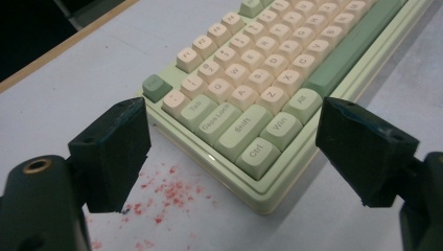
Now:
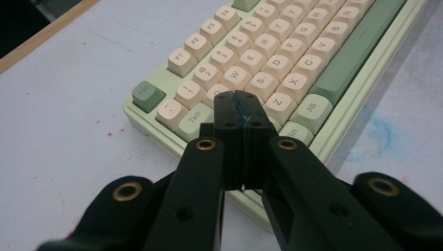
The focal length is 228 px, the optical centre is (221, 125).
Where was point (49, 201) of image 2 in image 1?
hidden
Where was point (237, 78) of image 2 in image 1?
[237, 74]
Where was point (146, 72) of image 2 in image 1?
[159, 72]
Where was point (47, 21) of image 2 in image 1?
[75, 30]
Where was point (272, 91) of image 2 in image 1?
[268, 85]
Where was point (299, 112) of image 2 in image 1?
[290, 103]
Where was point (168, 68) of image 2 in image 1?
[176, 65]
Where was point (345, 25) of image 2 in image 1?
[339, 29]
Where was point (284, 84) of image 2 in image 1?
[279, 79]
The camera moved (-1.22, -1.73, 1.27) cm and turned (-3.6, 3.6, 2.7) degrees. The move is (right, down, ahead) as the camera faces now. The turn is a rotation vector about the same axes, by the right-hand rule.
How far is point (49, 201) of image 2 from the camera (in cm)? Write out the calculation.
In image 1: hidden, so can't triangulate
Depth by eye ≈ 17.7 cm
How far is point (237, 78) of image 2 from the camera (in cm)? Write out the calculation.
In image 1: (237, 74)
Lens distortion: small
Without the rotation = (237, 74) rotated by (3.6, -3.6, -2.7) degrees = (220, 58)
Shift in y = 58 − 78 = -20 px
Pixels from centre = 58 − 125 = -67 px
Depth = (focal length × move down − pixels from centre × move ahead) / shift = (228 × (-1.73) − (-67) × 1.27) / (-20) = (-394.44 − (-85.09)) / (-20) = -309.35 / (-20) = 15.5 cm
